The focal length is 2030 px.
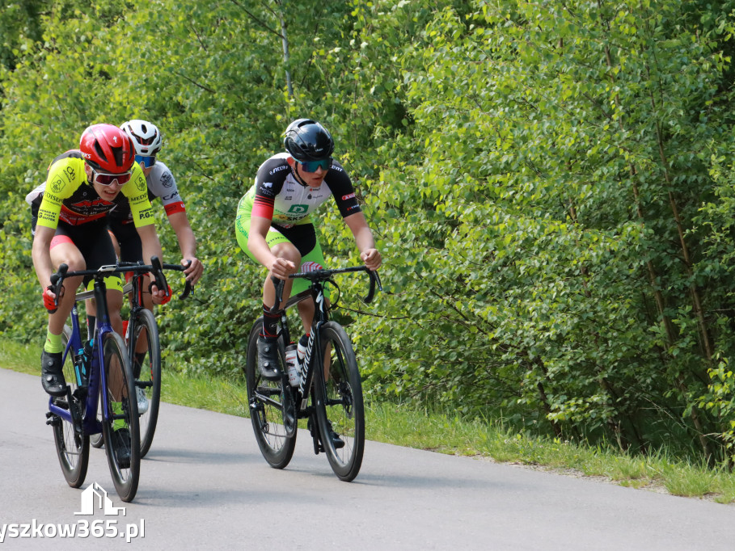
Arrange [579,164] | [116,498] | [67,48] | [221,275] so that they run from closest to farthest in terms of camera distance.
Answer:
[116,498] → [579,164] → [221,275] → [67,48]

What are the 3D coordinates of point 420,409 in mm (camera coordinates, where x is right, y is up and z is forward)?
(547, -1372, 20825)

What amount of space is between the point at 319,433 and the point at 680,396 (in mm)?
10374

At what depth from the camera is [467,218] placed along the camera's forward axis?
1921 cm

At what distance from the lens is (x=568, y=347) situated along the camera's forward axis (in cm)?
2077

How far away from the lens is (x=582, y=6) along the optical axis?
1953 centimetres

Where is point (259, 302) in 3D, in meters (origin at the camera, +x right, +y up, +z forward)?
(-1.33, -0.33, 25.13)

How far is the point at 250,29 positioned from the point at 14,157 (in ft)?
14.6

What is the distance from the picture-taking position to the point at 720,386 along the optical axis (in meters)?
18.4

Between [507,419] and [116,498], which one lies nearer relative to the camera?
[116,498]

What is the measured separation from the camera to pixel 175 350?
95.4 ft

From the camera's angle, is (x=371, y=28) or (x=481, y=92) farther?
(x=371, y=28)

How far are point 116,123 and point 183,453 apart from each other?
1705cm

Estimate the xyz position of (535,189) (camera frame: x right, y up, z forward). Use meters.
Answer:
(1.58, 0.81, 19.05)

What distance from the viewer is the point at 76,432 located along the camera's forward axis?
1138 cm

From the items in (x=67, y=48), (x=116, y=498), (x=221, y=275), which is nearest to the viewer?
(x=116, y=498)

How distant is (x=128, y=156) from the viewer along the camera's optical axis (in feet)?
36.9

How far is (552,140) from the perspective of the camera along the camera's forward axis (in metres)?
19.2

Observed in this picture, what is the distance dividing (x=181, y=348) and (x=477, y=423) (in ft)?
44.9

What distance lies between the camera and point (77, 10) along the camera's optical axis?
38.5 metres

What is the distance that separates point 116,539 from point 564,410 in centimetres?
1127

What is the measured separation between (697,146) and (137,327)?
350 inches

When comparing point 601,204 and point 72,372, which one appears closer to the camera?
point 72,372
